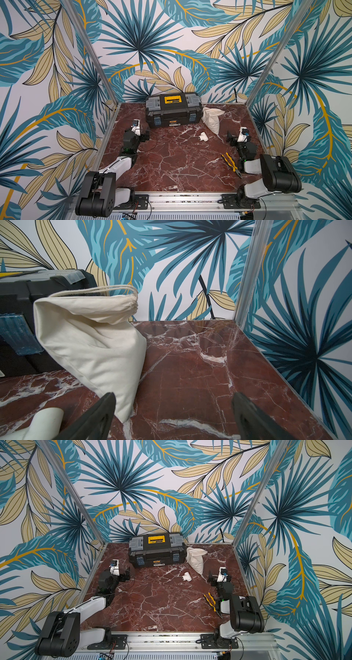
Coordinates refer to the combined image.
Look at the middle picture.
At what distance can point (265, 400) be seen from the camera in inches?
8.94

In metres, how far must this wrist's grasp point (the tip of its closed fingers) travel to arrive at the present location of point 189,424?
0.142

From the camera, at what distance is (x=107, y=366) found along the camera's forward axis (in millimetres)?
190

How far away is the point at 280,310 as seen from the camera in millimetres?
328

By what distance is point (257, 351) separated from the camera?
0.332 meters

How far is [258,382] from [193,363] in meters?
0.139

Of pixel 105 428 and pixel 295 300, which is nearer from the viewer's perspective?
pixel 105 428

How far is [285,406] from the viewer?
21.8cm

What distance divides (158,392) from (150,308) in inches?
12.90

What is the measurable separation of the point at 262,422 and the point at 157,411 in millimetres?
189

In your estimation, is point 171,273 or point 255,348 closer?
point 255,348

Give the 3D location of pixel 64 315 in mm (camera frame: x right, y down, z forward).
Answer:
(-157, -17, 179)

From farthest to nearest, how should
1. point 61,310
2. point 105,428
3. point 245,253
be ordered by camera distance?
point 245,253 → point 61,310 → point 105,428

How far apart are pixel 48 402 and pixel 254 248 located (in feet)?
2.075

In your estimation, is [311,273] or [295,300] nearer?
[311,273]

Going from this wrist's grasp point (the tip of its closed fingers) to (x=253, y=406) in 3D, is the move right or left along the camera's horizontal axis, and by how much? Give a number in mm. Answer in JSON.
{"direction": "right", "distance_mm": 49}

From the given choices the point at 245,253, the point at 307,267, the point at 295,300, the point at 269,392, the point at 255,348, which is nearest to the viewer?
the point at 269,392

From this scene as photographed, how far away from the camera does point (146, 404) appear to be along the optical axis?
0.741ft

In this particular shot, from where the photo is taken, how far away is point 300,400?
8.90 inches

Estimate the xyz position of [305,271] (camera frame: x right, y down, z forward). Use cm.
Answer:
(28.6, -11.4, 26.5)

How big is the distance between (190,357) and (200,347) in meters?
0.053

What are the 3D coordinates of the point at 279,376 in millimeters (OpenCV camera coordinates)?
(232, 98, 269)

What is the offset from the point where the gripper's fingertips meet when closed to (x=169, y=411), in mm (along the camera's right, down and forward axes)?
(-7, 85, 120)

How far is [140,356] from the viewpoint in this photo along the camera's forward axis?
249mm

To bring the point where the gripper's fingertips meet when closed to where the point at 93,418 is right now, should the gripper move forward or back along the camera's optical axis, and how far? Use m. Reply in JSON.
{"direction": "back", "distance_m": 0.025}

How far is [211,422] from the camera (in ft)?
0.658

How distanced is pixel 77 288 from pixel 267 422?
0.362 m
